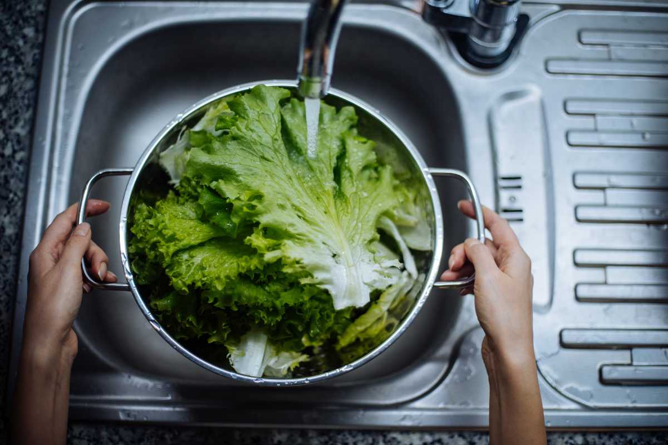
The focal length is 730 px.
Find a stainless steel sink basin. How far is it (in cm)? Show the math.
Pixel: (216, 69)
Opposite edges: (65, 192), (456, 115)
Apparent size = sqrt((456 - 65)**2 + (192 - 115)**2) = 399 px
Physical size ~ 37.0 cm
Depth = focal length * physical size / apparent size = 730 * 37.0 / 399 = 67.7 cm
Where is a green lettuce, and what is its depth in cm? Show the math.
Pixel: (278, 237)
Opposite edges: (139, 194), (414, 283)
Apparent size = sqrt((414 - 139)**2 + (283 - 194)**2) = 289 px
Physical size ~ 21.3 cm
Depth = focal length * physical size / apparent size = 730 * 21.3 / 289 = 53.8 cm
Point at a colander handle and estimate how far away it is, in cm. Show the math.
Pixel: (82, 217)
Opposite edges: (99, 171), (99, 288)
Apparent size = 288 - 171 = 117 px
Physical size ~ 8.9 cm
Depth = focal length * physical size / apparent size = 730 * 8.9 / 117 = 55.5 cm
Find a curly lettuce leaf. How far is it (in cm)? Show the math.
Pixel: (304, 191)
Opposite edges: (230, 101), (384, 287)
Apparent size = sqrt((384 - 230)**2 + (287 - 101)**2) = 241 px
Physical size ~ 17.6 cm
Depth = focal length * physical size / apparent size = 730 * 17.6 / 241 = 53.3 cm
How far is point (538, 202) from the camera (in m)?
0.641
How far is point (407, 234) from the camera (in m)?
0.606
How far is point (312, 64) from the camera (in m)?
0.451
